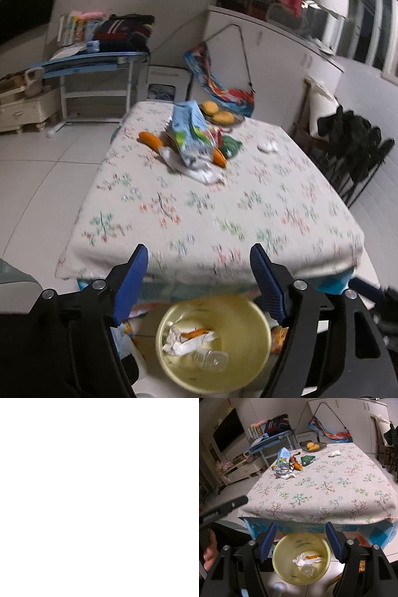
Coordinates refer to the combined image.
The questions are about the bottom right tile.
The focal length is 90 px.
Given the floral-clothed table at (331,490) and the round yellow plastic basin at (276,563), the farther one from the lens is the round yellow plastic basin.
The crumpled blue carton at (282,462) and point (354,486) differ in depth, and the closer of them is point (354,486).
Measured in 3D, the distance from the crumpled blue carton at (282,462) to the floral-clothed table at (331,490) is 19 cm.
